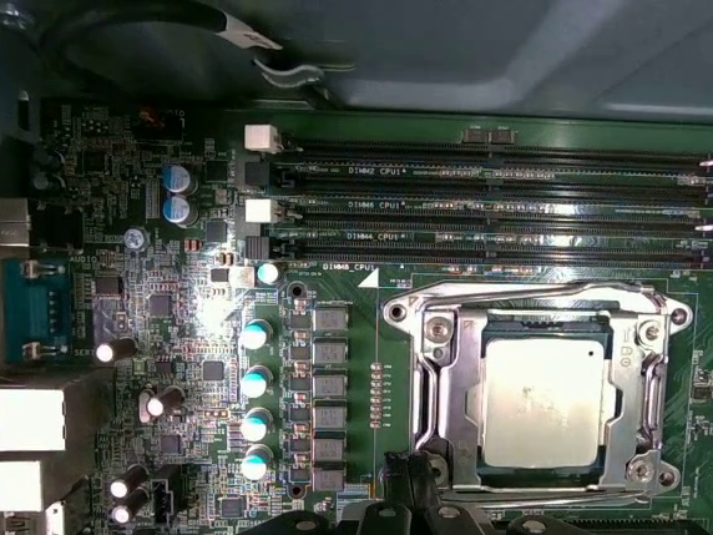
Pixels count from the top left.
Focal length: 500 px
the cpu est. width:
40 mm
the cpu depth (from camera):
160 mm
